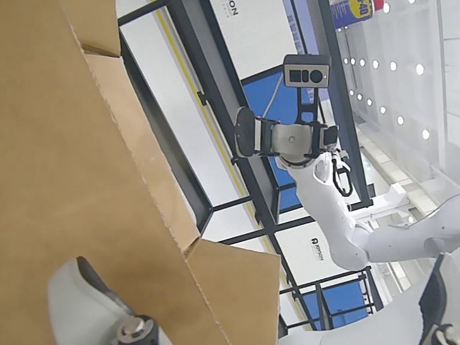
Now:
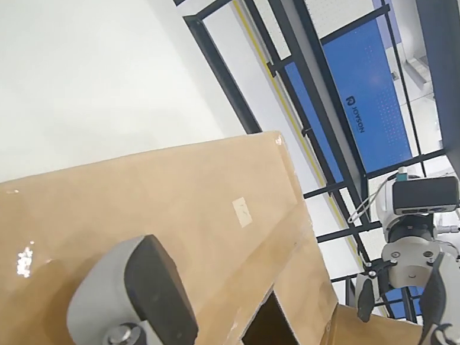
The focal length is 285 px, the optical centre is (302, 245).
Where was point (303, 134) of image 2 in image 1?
[232, 162]
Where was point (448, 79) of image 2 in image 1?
[338, 98]
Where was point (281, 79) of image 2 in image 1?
[211, 109]
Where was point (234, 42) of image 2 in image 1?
[168, 68]
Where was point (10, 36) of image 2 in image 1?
out of view
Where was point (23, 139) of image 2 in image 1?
out of view
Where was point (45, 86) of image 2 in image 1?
out of view
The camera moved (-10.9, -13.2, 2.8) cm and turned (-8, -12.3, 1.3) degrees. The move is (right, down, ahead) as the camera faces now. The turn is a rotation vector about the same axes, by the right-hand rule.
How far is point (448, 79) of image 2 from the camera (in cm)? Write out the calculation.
In image 1: (338, 98)
Lens distortion: too large to triangulate
Depth ≈ 71.8 cm
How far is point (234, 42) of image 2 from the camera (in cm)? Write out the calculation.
In image 1: (168, 68)
Lens distortion: too large to triangulate
Depth ≈ 216.1 cm
